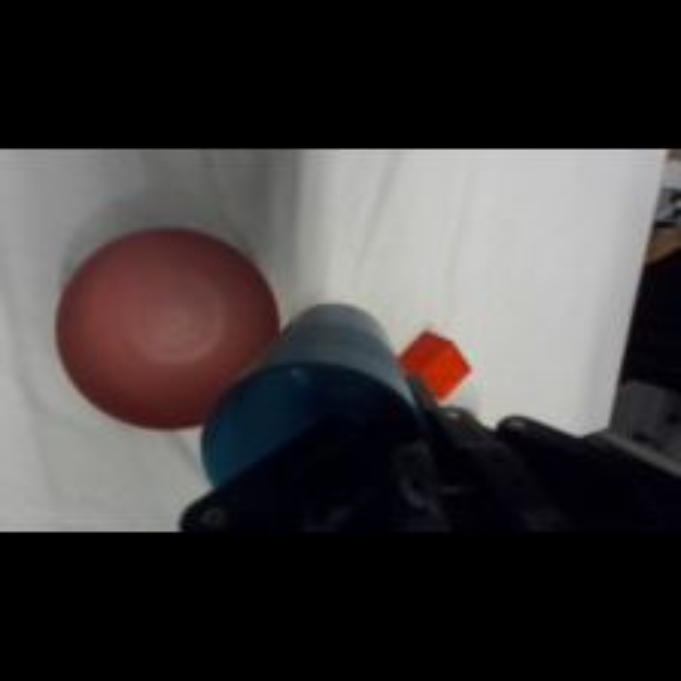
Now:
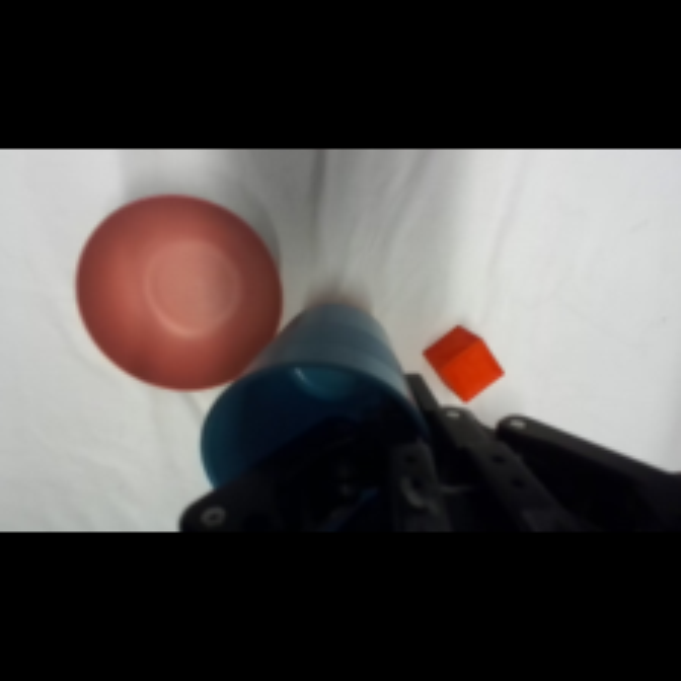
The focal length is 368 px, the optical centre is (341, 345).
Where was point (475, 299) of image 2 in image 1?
[438, 305]
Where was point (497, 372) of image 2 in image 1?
[465, 370]
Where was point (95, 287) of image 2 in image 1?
[75, 330]
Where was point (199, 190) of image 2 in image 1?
[175, 218]
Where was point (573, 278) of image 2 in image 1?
[511, 280]
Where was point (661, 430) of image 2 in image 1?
[582, 399]
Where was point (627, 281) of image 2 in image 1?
[551, 279]
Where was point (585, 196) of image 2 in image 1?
[516, 210]
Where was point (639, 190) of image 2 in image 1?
[554, 203]
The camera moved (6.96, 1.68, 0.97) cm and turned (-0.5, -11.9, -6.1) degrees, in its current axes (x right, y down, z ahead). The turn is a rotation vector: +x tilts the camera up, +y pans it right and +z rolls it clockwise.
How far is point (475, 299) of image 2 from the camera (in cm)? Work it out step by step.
In image 1: (438, 305)
Lens distortion: small
Without the rotation = (438, 305) rotated by (0.5, 11.9, 6.1) degrees = (530, 314)
Disparity in x = 530 − 475 = 55 px
Pixels from centre = 530 − 341 = 189 px
Depth = (focal length × move right − pixels from centre × move ahead) ÷ disparity = (368 × 6.96 − 189 × 0.97) ÷ 55 = (2561.28 − 183.33) ÷ 55 = 2377.95 ÷ 55 = 43.2 cm
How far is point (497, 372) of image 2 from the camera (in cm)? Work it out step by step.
In image 1: (465, 370)
Lens distortion: small
Without the rotation = (465, 370) rotated by (0.5, 11.9, 6.1) degrees = (554, 388)
Disparity in x = 554 − 497 = 57 px
Pixels from centre = 554 − 341 = 213 px
Depth = (focal length × move right − pixels from centre × move ahead) ÷ disparity = (368 × 6.96 − 213 × 0.97) ÷ 57 = (2561.28 − 206.61) ÷ 57 = 2354.67 ÷ 57 = 41.3 cm
